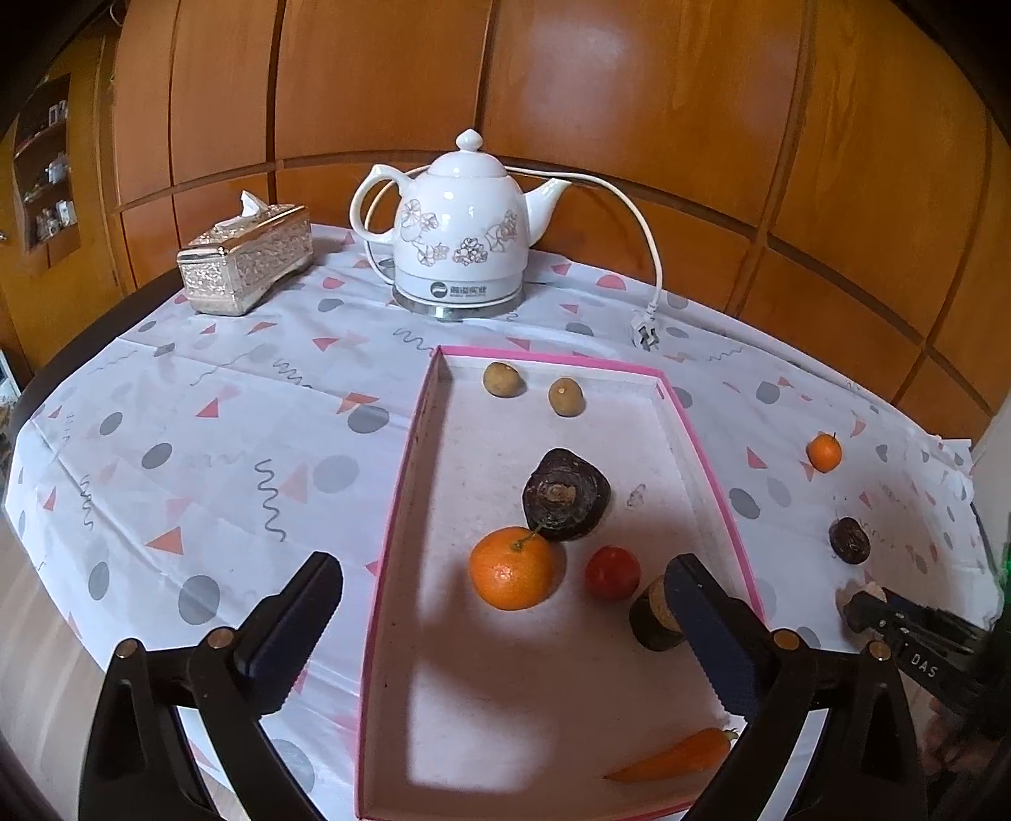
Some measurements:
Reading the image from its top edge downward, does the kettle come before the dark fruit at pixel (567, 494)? yes
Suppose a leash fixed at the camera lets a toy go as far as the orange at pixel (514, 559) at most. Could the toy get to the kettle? no
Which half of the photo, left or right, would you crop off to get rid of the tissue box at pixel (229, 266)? left
